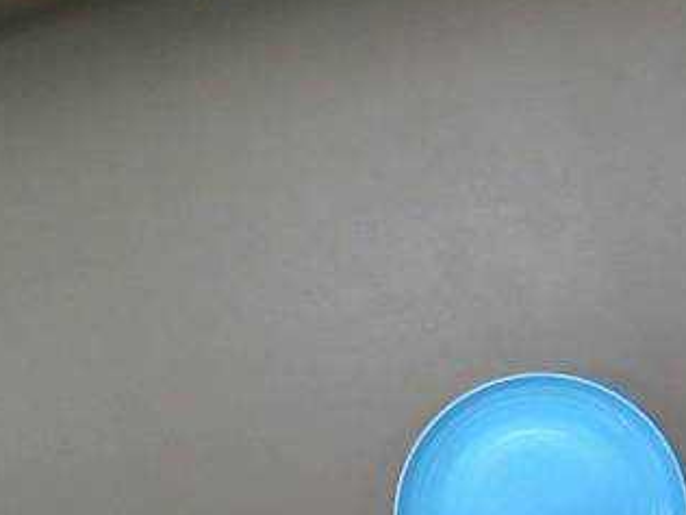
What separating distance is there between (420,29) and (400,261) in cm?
16.3

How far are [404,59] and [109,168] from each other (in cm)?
22.2

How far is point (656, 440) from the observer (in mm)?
521

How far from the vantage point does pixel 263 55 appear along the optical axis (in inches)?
24.74

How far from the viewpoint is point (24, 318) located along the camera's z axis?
2.090 feet

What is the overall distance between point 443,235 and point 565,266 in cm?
8.7

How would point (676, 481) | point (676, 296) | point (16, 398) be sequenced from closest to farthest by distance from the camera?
1. point (676, 481)
2. point (676, 296)
3. point (16, 398)

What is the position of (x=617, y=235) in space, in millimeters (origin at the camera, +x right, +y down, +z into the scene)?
(189, -16, 564)

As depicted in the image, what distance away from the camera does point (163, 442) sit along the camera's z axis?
60.7 centimetres

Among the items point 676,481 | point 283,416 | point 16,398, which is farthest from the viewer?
point 16,398

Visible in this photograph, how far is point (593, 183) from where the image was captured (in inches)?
22.52

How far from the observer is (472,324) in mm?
576

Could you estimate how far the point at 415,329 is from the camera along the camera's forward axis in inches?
22.94

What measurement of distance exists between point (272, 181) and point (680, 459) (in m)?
0.343

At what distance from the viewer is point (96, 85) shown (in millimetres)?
649

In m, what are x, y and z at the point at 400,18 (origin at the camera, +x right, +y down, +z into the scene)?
(0.043, -0.165, 0.613)

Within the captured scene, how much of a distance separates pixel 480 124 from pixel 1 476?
0.421 m

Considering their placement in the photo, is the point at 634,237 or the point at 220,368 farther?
the point at 220,368

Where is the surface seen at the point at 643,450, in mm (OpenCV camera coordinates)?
(200, 128, 530)

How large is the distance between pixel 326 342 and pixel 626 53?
0.288 m

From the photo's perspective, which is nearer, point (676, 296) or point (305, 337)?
point (676, 296)

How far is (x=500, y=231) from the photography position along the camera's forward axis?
1.904 ft
